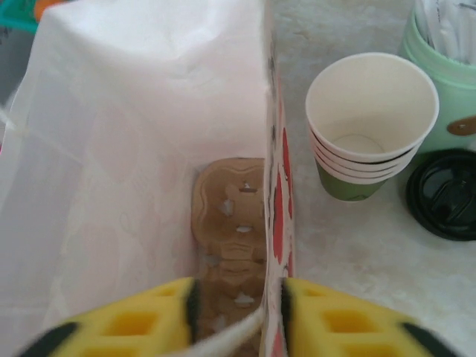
Q: Seen from the camera, to align the gripper with the black cup lid located at (445,195), should I move the gripper left or right?
A: right
Q: Would nudging the camera leftward bring the white-and-red paper bag located at (134,111) closer to the middle of the view?
A: yes
Q: Quick one, camera's view: which side of the black cup lid located at (445,195) is farther from the gripper, left or right?
A: right
